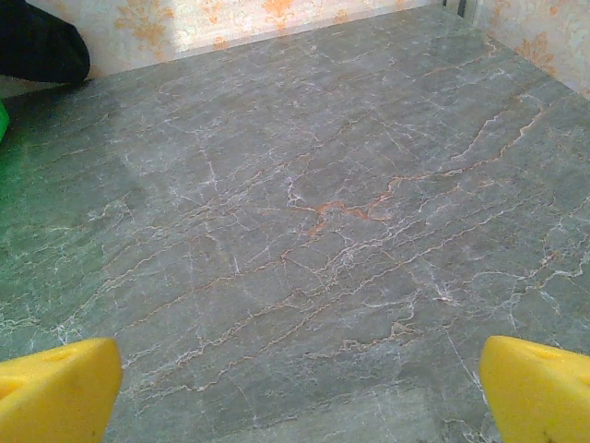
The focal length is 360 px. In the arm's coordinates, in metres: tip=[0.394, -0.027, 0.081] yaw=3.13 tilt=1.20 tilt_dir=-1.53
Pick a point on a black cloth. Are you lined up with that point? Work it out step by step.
Black cloth: at (43, 48)
Spot straight below the gripper: (322, 419)
Offset right in the picture ≈ -0.237 m
Offset up in the picture ≈ 0.299 m
Picture right, in the arm's axes = (cos(yaw), sin(yaw)) = (cos(3.13), sin(3.13)) = (-1.000, 0.012)
Picture up, in the arm's axes = (-sin(yaw), cos(yaw)) = (-0.012, -1.000)
Move = offset right × picture right + offset up × picture up = -0.237 × (-1.000, 0.012) + 0.299 × (-0.012, -1.000) = (0.233, -0.302) m
Target = tip + move = (0.394, -0.027) + (0.233, -0.302) = (0.627, -0.329) m
Length of the move = √(0.233² + (-0.302)²) = 0.381 m
Lined up (within 0.02 m)? 0.381 ≥ 0.02, so no
